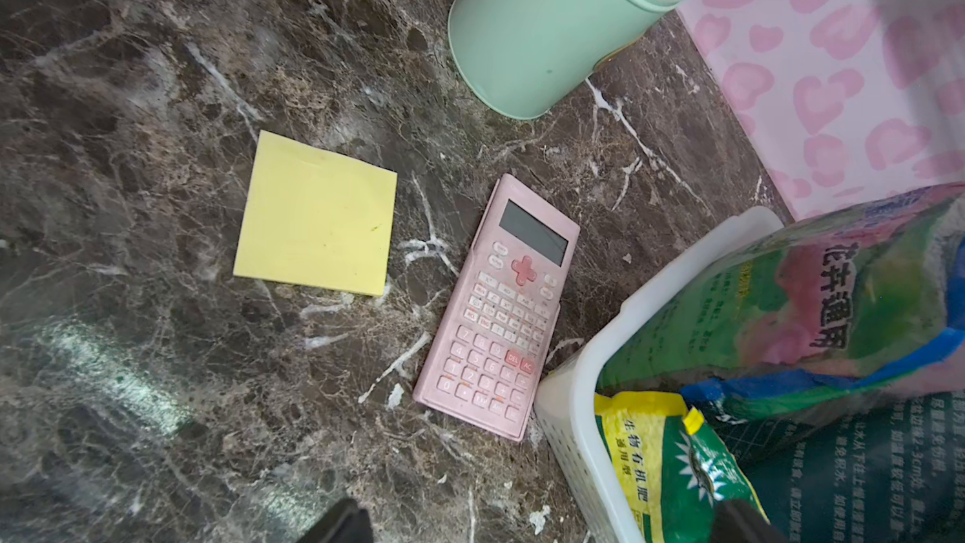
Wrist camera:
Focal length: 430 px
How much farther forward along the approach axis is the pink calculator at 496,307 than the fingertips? 19.2 centimeters
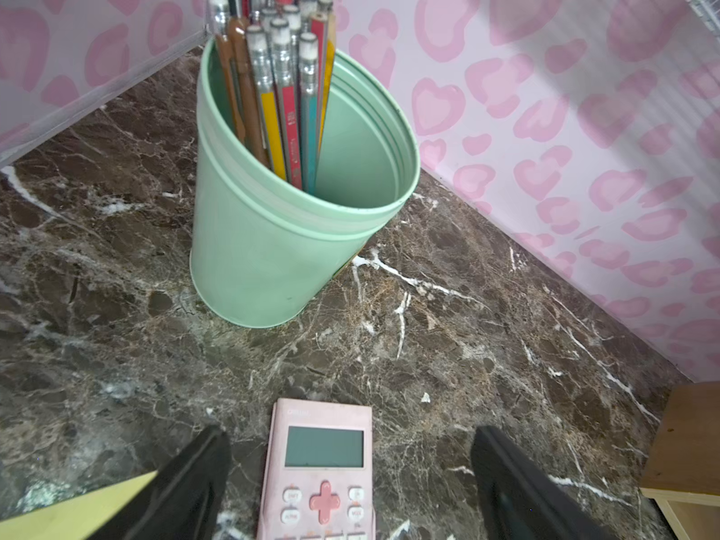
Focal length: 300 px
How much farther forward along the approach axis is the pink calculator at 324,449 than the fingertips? 7.4 centimeters
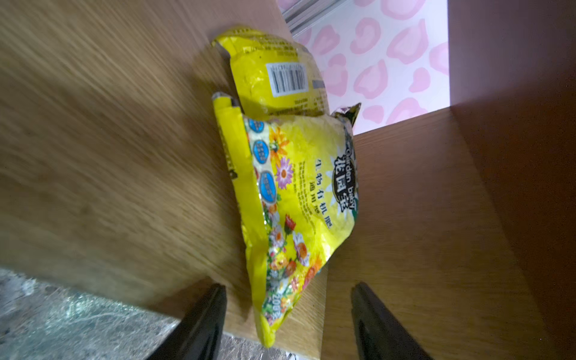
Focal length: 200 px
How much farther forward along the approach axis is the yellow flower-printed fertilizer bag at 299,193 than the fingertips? 3.8 centimeters
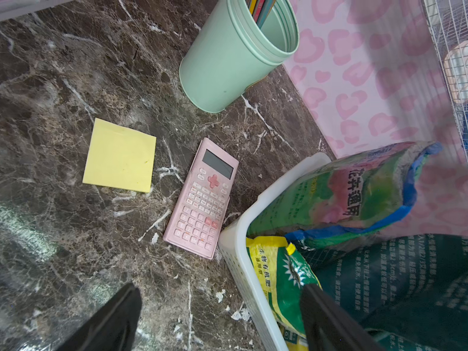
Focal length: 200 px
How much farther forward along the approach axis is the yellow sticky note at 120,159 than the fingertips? 17.7 centimeters
